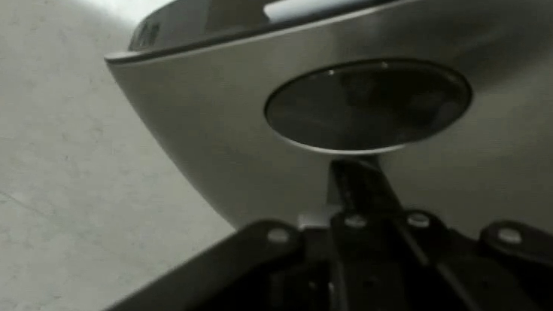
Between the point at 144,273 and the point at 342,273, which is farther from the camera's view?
the point at 144,273

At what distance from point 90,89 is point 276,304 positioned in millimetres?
512

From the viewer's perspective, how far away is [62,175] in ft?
2.23

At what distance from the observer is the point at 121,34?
1.736 feet

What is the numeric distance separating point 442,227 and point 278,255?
40 mm

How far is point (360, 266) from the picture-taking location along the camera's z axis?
0.340ft

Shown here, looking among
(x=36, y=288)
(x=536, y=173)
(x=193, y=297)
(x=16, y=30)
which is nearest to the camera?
(x=193, y=297)

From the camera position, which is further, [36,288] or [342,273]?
[36,288]

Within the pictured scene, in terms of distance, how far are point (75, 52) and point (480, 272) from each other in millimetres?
535

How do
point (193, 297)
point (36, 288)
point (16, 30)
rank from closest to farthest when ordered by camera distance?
point (193, 297) → point (16, 30) → point (36, 288)

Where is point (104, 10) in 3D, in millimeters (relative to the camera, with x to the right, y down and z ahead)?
(-166, -140, 519)

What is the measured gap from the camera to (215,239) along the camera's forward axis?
0.66 meters

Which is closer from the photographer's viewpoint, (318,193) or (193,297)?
(193,297)

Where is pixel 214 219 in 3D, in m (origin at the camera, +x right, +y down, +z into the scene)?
(-0.073, 0.074, 0.637)

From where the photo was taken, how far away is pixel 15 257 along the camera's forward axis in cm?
69.1

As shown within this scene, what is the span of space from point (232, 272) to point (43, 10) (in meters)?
0.52

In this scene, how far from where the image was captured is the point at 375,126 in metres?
0.16

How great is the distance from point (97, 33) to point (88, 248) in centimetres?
32.1

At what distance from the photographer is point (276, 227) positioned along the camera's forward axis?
122 mm

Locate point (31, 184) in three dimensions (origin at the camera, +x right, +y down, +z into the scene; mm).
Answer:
(-321, 37, 709)

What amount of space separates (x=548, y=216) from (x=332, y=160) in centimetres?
7.2

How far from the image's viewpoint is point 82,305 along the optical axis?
2.232 ft

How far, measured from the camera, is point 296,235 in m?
0.12
